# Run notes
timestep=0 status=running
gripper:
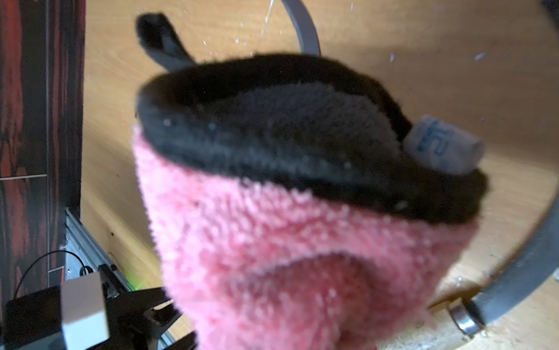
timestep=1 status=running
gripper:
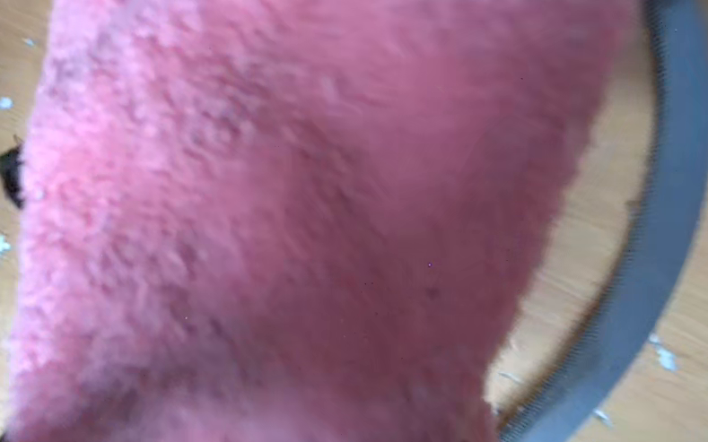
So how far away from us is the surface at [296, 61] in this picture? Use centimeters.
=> 7.2
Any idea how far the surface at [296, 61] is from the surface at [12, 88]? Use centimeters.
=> 17.7
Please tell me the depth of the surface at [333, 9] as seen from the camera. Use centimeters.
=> 7.0
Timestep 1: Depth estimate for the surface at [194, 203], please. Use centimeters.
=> 7.4
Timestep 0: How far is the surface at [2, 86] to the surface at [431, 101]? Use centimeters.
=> 68.8
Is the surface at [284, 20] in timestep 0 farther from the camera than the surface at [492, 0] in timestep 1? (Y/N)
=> Y
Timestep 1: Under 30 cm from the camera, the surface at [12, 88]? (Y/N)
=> Y
